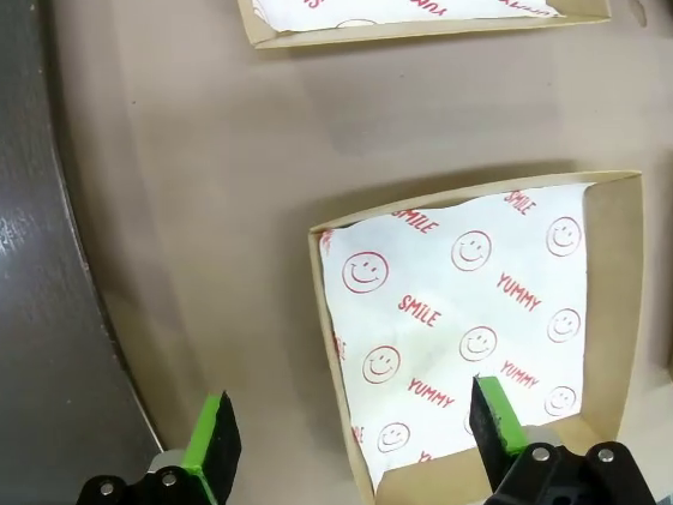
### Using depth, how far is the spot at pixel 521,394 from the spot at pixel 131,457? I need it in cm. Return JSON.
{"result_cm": 20.3}

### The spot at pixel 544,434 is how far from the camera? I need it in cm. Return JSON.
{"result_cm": 10.0}

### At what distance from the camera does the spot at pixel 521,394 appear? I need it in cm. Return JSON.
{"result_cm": 19.6}

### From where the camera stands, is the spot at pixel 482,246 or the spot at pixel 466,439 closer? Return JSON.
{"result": "spot at pixel 482,246"}

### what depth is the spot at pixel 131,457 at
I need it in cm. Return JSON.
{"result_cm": 19.1}

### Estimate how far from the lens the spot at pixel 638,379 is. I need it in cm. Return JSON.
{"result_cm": 20.2}

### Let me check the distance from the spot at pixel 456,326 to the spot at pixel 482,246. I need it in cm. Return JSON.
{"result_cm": 3.7}

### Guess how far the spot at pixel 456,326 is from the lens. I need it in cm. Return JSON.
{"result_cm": 18.3}

